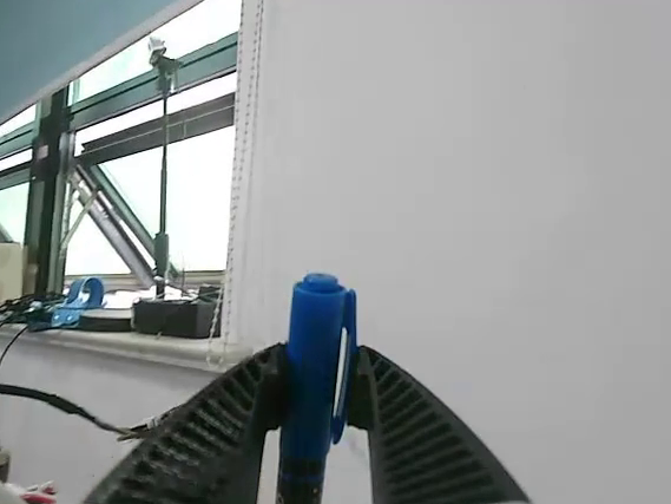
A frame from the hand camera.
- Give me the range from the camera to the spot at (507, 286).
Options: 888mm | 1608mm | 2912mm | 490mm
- 490mm
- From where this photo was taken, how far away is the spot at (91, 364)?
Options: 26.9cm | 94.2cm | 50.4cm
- 94.2cm
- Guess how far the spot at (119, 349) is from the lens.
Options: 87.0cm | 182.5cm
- 87.0cm
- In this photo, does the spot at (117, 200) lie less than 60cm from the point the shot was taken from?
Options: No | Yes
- No
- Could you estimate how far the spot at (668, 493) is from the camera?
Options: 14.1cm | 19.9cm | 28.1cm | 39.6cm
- 39.6cm
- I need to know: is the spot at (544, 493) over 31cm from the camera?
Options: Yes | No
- Yes
